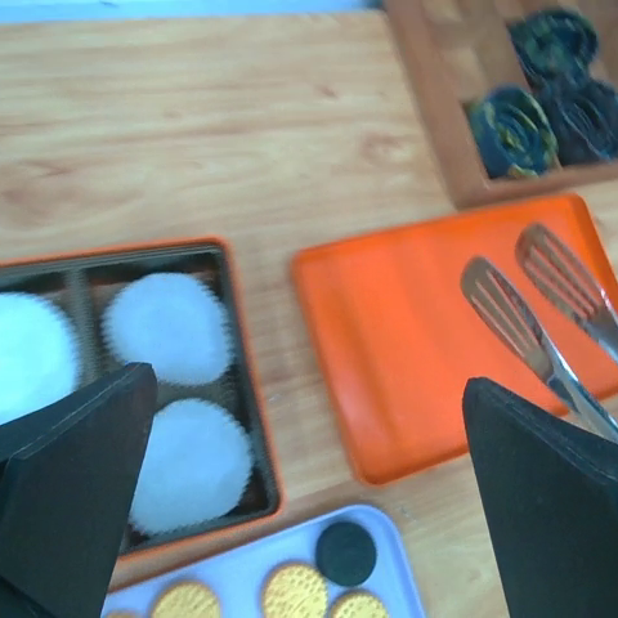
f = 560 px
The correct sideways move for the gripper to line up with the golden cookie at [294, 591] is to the left.
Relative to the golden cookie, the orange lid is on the right in the image.
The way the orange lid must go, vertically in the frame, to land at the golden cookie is down.
